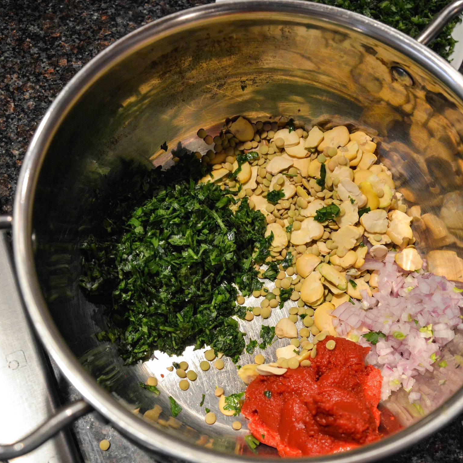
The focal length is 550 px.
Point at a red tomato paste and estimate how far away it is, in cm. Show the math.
Pixel: (318, 403)
Edges: (248, 426), (380, 380)
Span in the image = √((380 - 248)² + (426 - 380)²) = 140 px
Real span ≈ 8.3 cm
Distance = focal length × real span / span in the image = 550 × 8.3 / 140 = 32.6 cm
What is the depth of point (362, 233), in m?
0.375
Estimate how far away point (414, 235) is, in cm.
39.0
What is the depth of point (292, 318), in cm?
37.3
